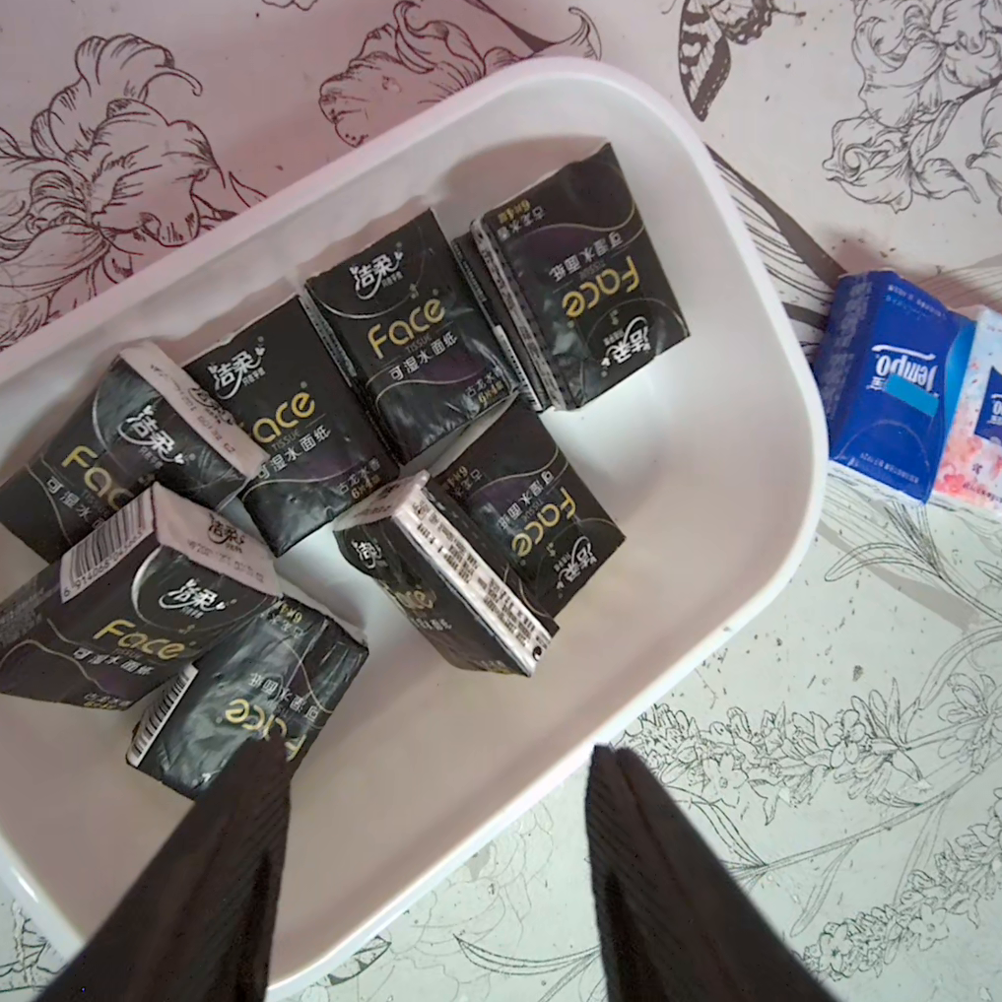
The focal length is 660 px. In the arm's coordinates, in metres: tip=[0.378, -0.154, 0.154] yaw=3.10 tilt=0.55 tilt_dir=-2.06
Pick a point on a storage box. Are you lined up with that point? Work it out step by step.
Storage box: pixel (770, 440)
Going straight down, the gripper lands at: (338, 575)
Error right in the image ≈ 0.132 m
Error up in the image ≈ 0.044 m
Image right, in the arm's axes = (cos(yaw), sin(yaw)) = (cos(3.10), sin(3.10)) = (-0.999, 0.042)
Image up, in the arm's axes = (-sin(yaw), cos(yaw)) = (-0.042, -0.999)
Move = error right · image right + error up · image up = 0.132 · (-0.999, 0.042) + 0.044 · (-0.042, -0.999) = (-0.134, -0.038) m
Goal = tip + move = (0.378, -0.154) + (-0.134, -0.038) = (0.244, -0.192) m
Length of the move = √((-0.134)² + (-0.038)²) = 0.139 m
Lined up (within 0.02 m)? 0.139 ≥ 0.02, so no
